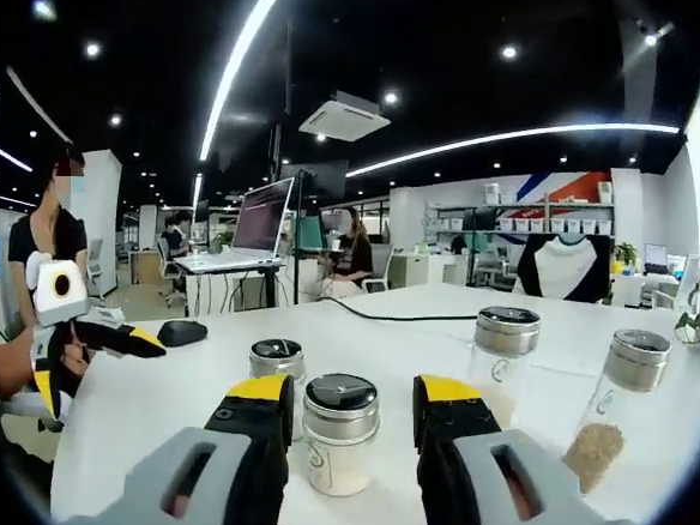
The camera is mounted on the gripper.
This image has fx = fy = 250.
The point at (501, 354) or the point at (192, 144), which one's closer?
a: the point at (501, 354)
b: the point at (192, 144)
a: the point at (501, 354)
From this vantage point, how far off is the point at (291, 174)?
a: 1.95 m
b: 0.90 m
a: 1.95 m
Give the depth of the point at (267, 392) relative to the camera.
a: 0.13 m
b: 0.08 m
b: 0.08 m
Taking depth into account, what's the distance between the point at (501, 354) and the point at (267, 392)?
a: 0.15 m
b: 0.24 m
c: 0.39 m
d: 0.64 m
a: 0.15 m
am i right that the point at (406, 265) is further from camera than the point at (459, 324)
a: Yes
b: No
a: Yes
